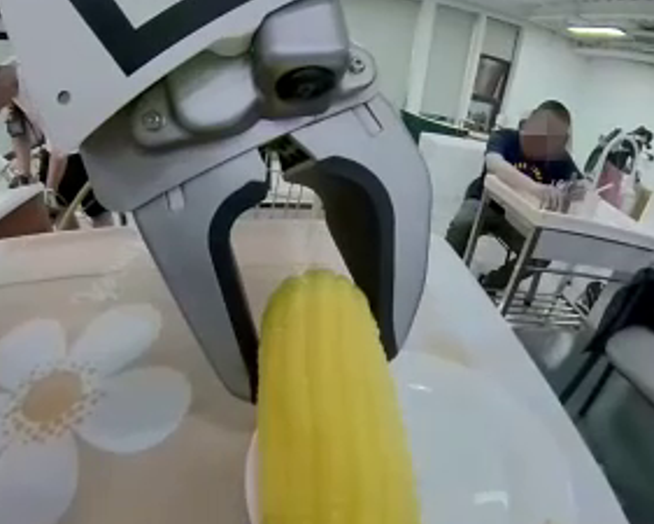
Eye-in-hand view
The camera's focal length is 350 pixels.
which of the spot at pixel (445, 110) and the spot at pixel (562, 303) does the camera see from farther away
the spot at pixel (445, 110)
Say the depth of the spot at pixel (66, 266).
~0.31 meters
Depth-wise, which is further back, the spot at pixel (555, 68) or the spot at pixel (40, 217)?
the spot at pixel (555, 68)
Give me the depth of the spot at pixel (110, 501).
~0.12 meters
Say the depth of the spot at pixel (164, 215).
~0.11 meters
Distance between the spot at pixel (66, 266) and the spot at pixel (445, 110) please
~7.14 meters
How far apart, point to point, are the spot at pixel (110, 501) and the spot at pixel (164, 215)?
~0.13 meters
